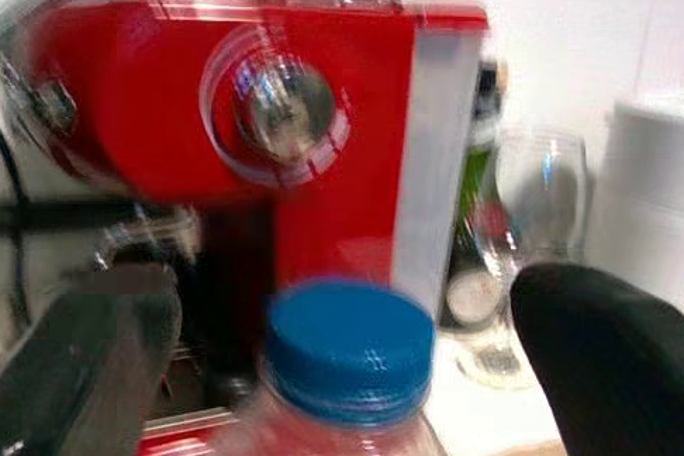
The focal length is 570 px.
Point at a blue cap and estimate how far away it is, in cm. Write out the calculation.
Pixel: (349, 341)
Endpoints: (265, 344), (431, 363)
Size in the image = sqrt((431 - 265)^2 + (363 - 344)^2) = 167 px
Actual size: about 3.2 cm
Distance from the camera = focal length * actual size / size in the image = 570 * 3.2 / 167 = 10.9 cm
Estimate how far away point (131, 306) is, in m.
0.07
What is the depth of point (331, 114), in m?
0.28
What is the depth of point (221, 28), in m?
0.25
